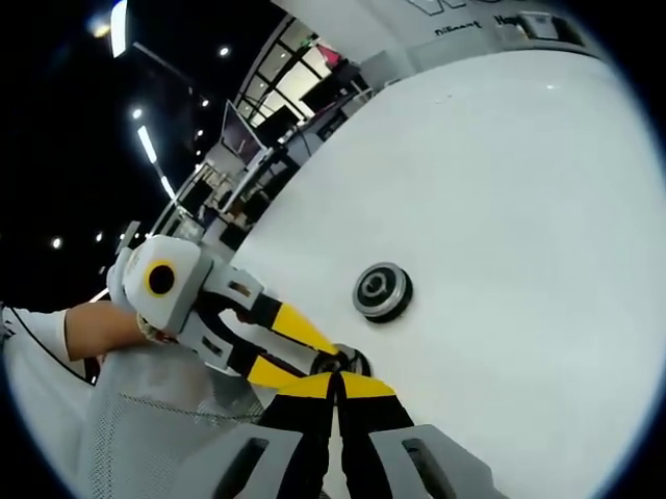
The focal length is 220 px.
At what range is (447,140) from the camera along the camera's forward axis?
8.85 inches

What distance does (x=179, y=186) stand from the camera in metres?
4.096

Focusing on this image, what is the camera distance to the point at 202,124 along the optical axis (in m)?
3.202

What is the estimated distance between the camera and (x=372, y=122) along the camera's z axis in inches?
19.59

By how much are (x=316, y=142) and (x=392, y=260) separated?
206.9 centimetres

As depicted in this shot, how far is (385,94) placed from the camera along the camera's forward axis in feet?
2.241

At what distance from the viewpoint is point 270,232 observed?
0.460 metres

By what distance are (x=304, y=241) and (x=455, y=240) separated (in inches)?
8.48

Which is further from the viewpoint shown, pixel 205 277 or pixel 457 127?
pixel 457 127

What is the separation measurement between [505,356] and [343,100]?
96.08 inches

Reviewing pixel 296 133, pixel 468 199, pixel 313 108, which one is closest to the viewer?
pixel 468 199

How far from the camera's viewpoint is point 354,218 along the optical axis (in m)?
0.260

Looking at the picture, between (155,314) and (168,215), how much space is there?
18.765 feet

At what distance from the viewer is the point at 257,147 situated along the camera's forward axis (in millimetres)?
623

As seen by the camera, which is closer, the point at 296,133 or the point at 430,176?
the point at 430,176

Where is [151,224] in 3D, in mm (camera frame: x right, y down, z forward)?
(-4501, -1018, 3907)

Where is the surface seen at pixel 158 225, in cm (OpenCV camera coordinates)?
(-427.8, -98.2, 398.7)

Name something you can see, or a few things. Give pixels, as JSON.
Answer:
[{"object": "dark outer band", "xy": [398, 312]}]
